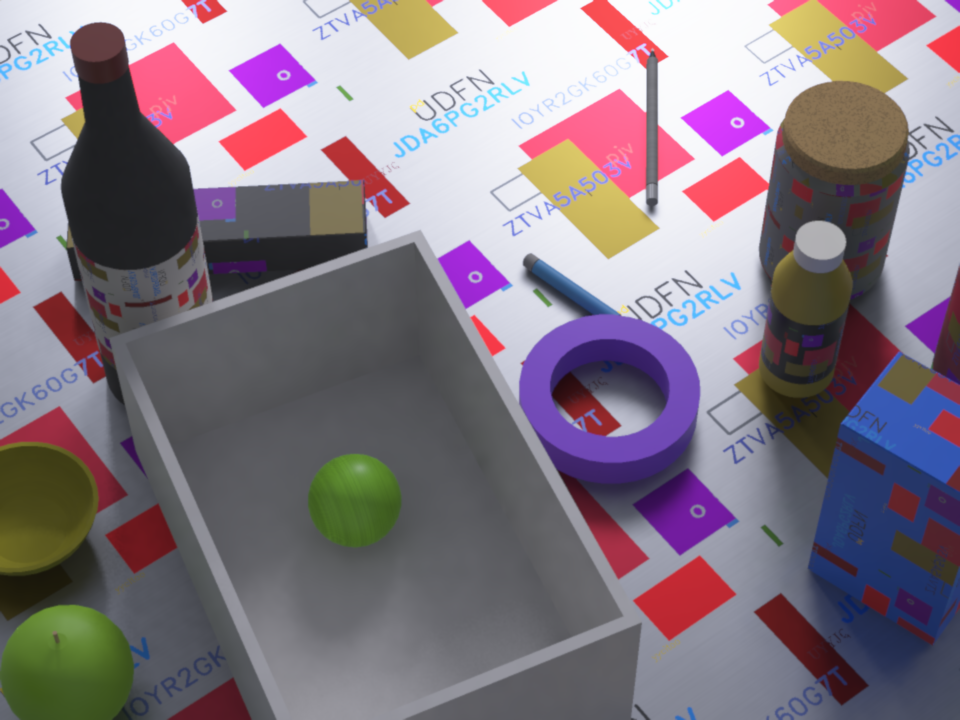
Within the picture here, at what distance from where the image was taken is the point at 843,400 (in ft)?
4.623

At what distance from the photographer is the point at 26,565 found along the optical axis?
1332 millimetres

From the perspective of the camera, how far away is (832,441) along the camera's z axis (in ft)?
4.562

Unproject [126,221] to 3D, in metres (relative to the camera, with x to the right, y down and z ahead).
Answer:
(-0.202, -0.079, 1.251)

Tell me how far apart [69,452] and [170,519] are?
80mm

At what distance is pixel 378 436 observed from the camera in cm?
139.0

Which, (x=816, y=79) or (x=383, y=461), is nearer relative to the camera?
(x=383, y=461)

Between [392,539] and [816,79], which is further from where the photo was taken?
[816,79]

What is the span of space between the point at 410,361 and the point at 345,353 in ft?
0.173

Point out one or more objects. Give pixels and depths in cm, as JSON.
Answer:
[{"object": "ball", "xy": [354, 500], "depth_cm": 130.1}]

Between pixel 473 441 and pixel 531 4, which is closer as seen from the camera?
pixel 473 441

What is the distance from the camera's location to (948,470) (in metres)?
1.190

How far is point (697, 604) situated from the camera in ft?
4.335

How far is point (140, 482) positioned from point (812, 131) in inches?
18.67

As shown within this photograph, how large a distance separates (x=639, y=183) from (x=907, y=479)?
386mm

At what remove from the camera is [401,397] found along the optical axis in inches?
55.43

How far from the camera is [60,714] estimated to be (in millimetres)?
1225

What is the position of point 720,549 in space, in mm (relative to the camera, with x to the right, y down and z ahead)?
(148, 116, 1344)
